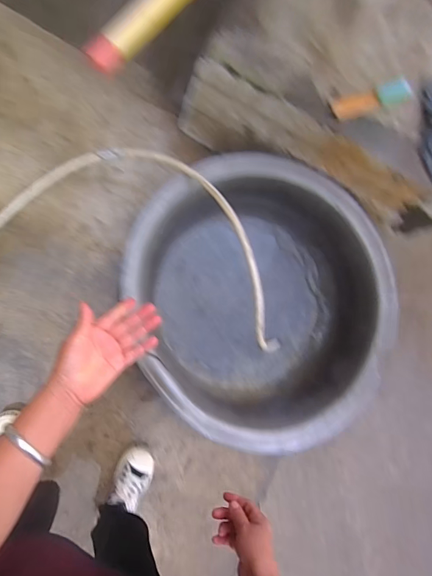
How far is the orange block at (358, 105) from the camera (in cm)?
85.4
